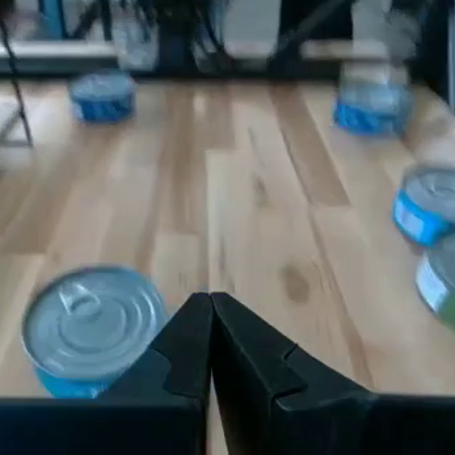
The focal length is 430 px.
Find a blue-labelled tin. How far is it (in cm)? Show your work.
Position in the image: (95, 320)
Edge pixels: (37, 376), (139, 274)
Span in the image = sqrt((139 - 37)**2 + (376 - 274)**2) = 144 px
Real span ~ 8.7 cm
Distance from the camera = focal length * real span / span in the image = 430 * 8.7 / 144 = 26.0 cm
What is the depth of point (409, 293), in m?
0.306
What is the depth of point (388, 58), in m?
0.635
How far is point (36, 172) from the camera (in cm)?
44.1
